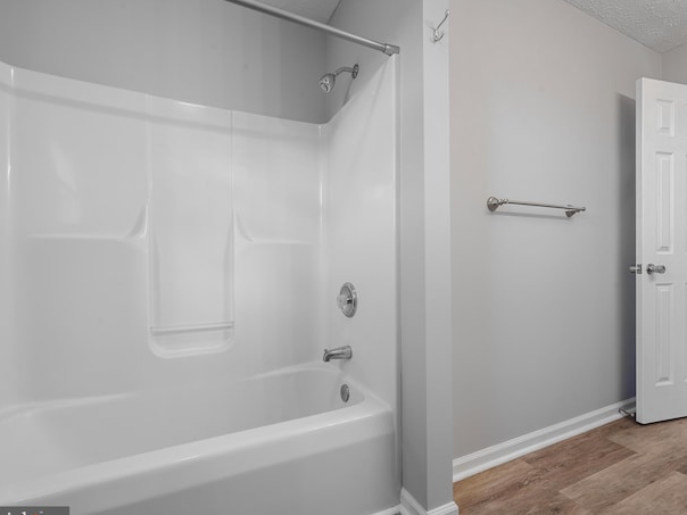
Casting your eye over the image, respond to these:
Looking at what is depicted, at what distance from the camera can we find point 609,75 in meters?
2.13

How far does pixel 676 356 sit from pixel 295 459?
2402mm

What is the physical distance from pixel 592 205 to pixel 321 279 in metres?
1.68

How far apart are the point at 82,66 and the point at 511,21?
2080 mm

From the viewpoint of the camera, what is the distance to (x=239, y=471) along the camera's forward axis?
1086 mm

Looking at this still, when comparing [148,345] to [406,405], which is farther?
[148,345]

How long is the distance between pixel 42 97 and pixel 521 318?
2.46m

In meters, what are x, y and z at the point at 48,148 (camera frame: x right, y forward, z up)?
(-1.30, 1.52, 0.48)

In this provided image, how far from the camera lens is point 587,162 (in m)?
2.03

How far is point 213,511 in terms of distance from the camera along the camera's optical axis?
1044mm

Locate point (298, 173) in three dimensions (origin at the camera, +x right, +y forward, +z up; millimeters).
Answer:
(-269, 2056, 501)

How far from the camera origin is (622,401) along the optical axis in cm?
216

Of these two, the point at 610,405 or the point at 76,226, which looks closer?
the point at 76,226

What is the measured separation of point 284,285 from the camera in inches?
78.8

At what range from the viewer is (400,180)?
1387 millimetres

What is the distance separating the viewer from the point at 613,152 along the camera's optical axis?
2.15m

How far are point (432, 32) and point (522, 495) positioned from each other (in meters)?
1.89

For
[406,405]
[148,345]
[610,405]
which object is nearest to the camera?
[406,405]

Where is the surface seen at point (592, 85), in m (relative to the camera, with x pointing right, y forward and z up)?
(1.48, 2.05, 1.02)

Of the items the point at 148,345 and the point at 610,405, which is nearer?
the point at 148,345

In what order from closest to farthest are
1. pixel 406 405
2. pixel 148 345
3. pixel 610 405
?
pixel 406 405 < pixel 148 345 < pixel 610 405

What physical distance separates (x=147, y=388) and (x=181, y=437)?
0.95ft

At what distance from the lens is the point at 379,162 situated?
1.51 meters
